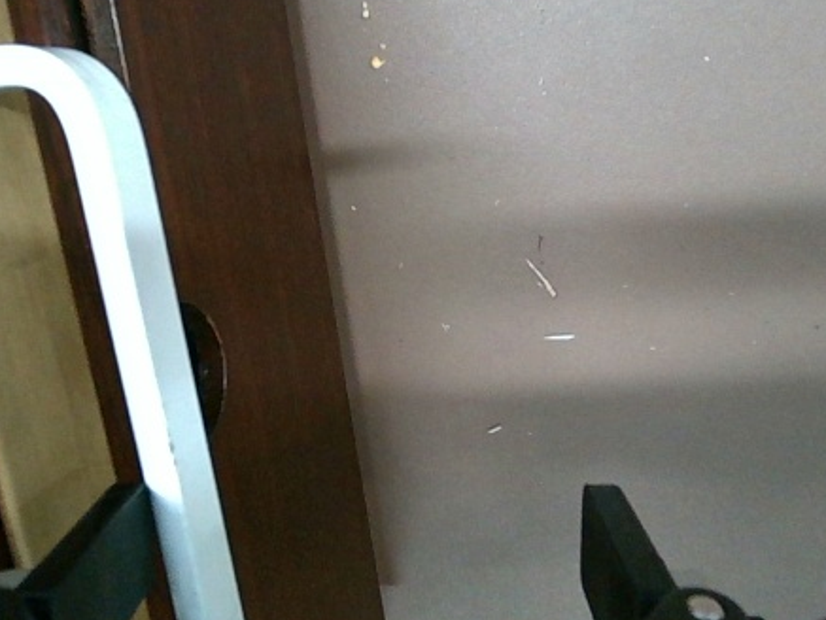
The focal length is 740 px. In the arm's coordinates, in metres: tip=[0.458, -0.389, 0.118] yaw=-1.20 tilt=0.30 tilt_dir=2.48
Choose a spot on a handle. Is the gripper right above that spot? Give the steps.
Handle: at (127, 239)
Going straight down, the gripper lands at: (470, 312)
Gap right in the picture ≈ -0.034 m
Gap up in the picture ≈ 0.066 m
Picture right, in the arm's axes = (cos(yaw), sin(yaw)) = (cos(-1.20), sin(-1.20)) = (0.362, -0.932)
Picture up, in the arm's axes = (-sin(yaw), cos(yaw)) = (0.932, 0.362)
Move = gap right × picture right + gap up × picture up = -0.034 × (0.362, -0.932) + 0.066 × (0.932, 0.362) = (0.049, 0.056) m
Goal = tip + move = (0.458, -0.389) + (0.049, 0.056) = (0.507, -0.333) m
Distance to move = √(0.049² + 0.056²) = 0.074 m
Lined up (within 0.02 m)? 0.074 ≥ 0.02, so no
